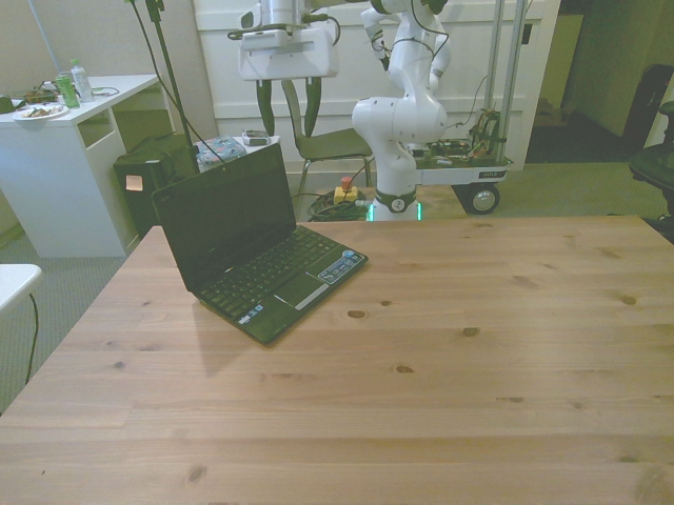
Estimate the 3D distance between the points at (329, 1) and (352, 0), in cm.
4.6
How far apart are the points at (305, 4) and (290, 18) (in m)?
0.04
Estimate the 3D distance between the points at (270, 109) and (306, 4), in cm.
18.4
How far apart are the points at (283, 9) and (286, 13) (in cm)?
0.7
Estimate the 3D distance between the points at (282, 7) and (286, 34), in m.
0.04
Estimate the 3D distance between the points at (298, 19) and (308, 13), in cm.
2.4
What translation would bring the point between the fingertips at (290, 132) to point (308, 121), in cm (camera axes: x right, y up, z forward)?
3.6, 0.7, -3.9
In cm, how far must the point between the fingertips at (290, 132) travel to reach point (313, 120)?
5.5
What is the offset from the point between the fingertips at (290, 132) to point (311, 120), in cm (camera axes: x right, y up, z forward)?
4.1, 1.0, -3.4
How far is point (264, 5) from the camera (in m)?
0.67
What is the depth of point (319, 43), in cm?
66.6
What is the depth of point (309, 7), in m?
0.68
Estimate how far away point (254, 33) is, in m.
0.71
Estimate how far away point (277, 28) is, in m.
0.68
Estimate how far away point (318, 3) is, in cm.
74.3
